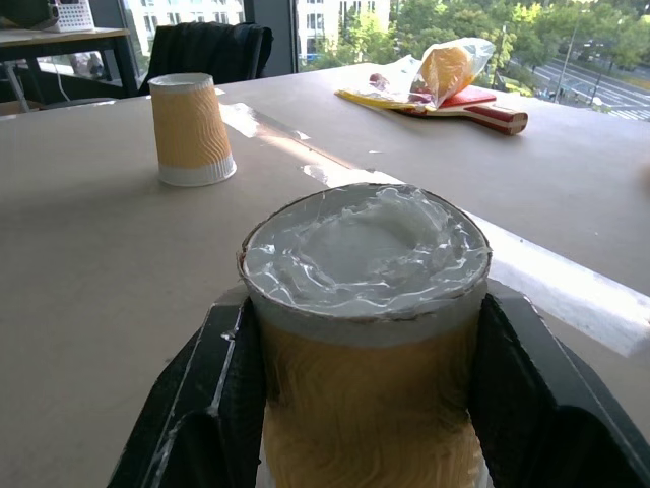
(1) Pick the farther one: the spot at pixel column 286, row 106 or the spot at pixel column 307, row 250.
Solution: Depth comparison of the spot at pixel column 286, row 106 and the spot at pixel column 307, row 250: the farther is the spot at pixel column 286, row 106.
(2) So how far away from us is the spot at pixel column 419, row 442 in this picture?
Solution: Measured from the camera, the spot at pixel column 419, row 442 is 7.9 cm away.
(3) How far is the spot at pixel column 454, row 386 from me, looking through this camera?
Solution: The spot at pixel column 454, row 386 is at a depth of 7.9 cm.
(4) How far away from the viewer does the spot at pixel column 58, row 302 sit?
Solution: The spot at pixel column 58, row 302 lies at roughly 23.3 cm from the camera.
